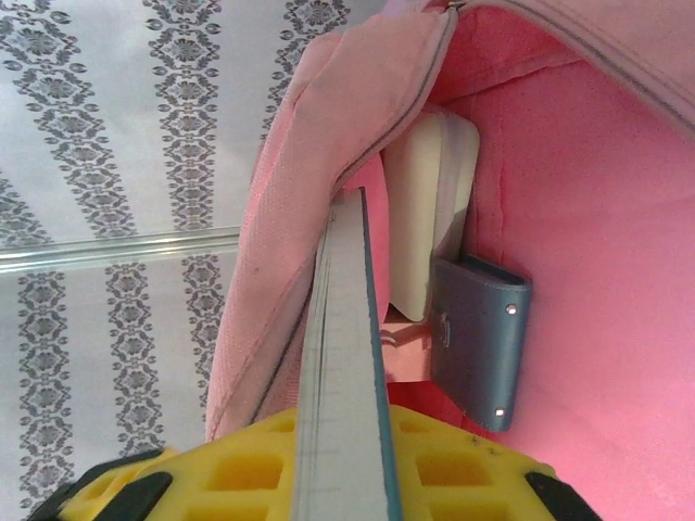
What's the distance to pixel <54, 398> from the camera position? Use a full sentence. Looking through the camera, pixel <54, 398> is about 69.6 centimetres away.
Can you tell how far pixel <19, 277> is from the camera? Use a full sentence. Seen from the camera, pixel <19, 277> lies at a depth of 74.1 centimetres.
Check if pixel <317, 192> is closer to camera than pixel <12, 151>. yes
What is the distance between the camera and pixel <280, 90>? Use a full sentence. Pixel <280, 90> appears at a camera distance of 53.7 centimetres.
How far apart are pixel <114, 168> and pixel <54, 398> in real space, point to point? Use a full sentence. The estimated distance from pixel <54, 398> to pixel <114, 168> is 39.9 centimetres.
What depth does the camera see pixel <114, 168> at? Use a full sentence. The estimated depth of pixel <114, 168> from the camera is 60.3 centimetres.
Please give distance of pixel <280, 90> from pixel <317, 192>. Tell me briefly. Straight-line distance, pixel <280, 90> to pixel <317, 192>: 46.4 centimetres.
